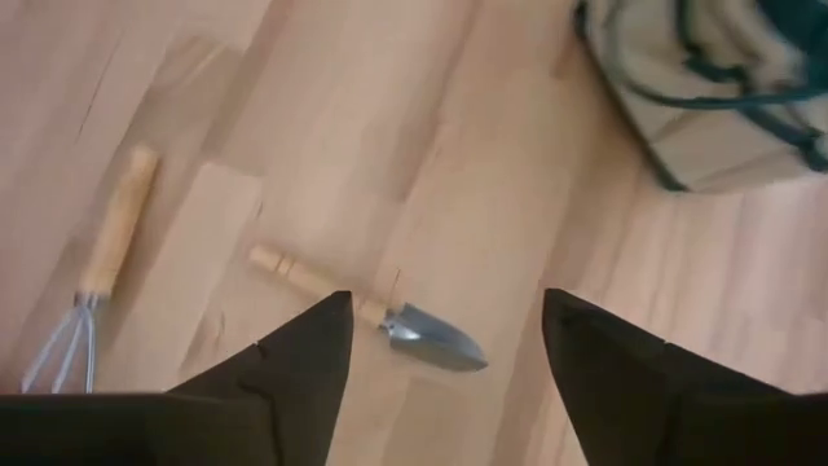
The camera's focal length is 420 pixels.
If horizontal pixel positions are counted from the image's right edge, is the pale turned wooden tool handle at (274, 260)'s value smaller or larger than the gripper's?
Larger
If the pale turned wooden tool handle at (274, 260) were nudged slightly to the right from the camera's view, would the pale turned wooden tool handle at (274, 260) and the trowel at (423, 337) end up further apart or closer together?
Closer together
